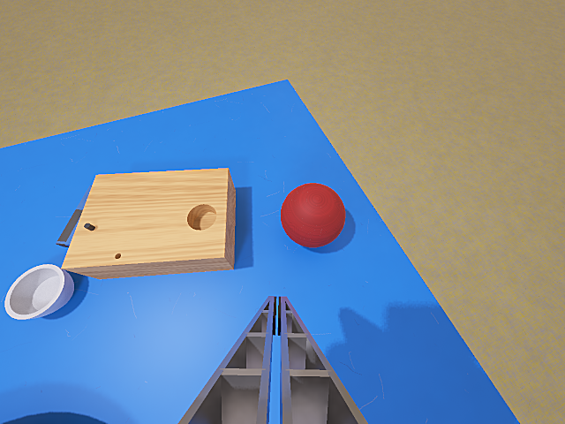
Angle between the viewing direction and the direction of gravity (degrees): 28
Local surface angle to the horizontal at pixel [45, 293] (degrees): 0
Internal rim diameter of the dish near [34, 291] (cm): 4.4
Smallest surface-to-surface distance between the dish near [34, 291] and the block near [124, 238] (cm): 1.8
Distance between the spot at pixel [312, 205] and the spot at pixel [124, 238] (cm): 18.7
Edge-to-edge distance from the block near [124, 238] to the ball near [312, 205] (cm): 5.7
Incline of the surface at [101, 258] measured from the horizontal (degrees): 0
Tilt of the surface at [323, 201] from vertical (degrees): 79
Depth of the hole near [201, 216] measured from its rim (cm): 1.8
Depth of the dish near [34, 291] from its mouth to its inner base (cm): 1.7
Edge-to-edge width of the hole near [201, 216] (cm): 3.0
